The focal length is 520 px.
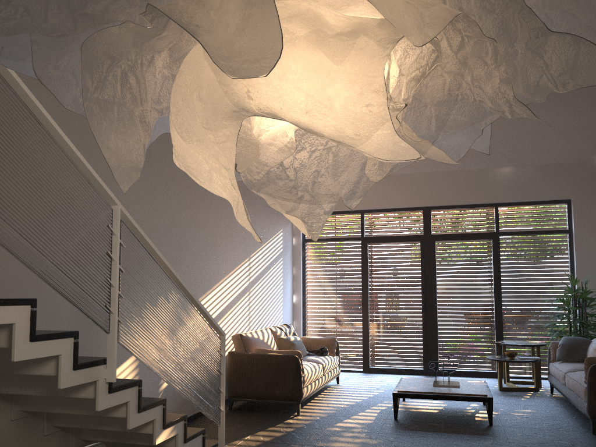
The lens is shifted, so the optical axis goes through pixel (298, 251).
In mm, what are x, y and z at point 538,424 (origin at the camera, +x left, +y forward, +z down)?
(-2553, 5468, 1826)

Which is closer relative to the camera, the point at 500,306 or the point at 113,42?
the point at 113,42

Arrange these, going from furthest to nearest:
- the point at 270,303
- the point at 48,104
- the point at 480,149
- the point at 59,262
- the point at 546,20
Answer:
the point at 270,303, the point at 48,104, the point at 59,262, the point at 480,149, the point at 546,20

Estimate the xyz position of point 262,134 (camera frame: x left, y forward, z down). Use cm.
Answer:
(6, 93, -21)

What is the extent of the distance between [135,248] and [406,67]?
252 cm

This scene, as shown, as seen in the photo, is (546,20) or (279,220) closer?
(546,20)

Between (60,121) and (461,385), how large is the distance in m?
5.02

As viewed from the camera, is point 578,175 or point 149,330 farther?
point 578,175

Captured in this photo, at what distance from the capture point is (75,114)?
13.2 ft

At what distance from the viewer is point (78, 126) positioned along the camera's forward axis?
159 inches

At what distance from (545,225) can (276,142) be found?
8.64 m

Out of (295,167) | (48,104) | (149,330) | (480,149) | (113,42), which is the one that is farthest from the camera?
(48,104)

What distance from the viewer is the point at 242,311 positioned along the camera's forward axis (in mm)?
7150

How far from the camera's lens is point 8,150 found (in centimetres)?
223

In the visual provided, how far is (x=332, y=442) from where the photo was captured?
4824mm

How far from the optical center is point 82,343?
13.2 ft

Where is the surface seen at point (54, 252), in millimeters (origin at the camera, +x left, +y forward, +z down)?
(1167, 2468, 5)

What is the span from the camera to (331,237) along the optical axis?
955 cm

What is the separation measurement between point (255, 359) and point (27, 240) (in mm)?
4018

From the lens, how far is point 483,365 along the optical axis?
8.63m

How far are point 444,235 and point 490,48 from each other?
27.7ft

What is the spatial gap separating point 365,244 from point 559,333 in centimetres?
341

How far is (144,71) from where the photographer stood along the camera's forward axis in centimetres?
83
